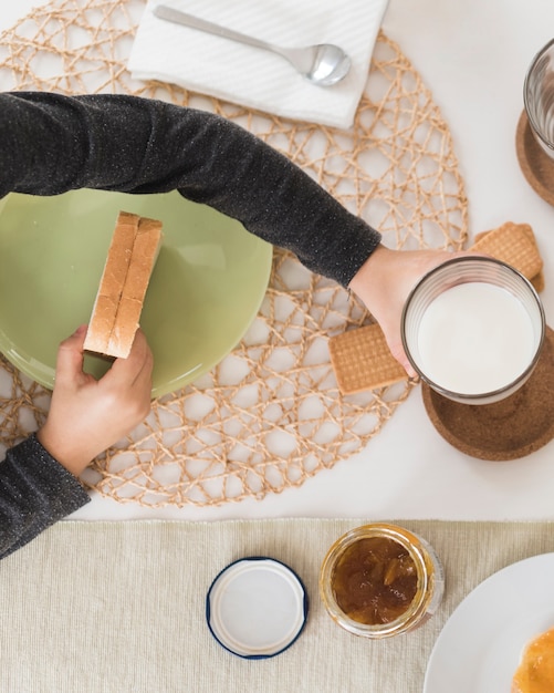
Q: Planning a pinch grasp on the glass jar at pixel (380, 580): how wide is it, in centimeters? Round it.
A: Just about 7 cm.
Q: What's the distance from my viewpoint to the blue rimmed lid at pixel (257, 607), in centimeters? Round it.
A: Roughly 85 cm.
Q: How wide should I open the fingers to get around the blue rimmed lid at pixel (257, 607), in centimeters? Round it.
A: Somewhere near 7 cm.
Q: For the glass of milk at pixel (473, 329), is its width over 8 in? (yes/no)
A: No
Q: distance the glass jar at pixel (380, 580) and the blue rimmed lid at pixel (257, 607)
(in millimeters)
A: Close to 91 mm.
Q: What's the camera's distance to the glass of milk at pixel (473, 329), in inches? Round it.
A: I'd estimate 30 in.
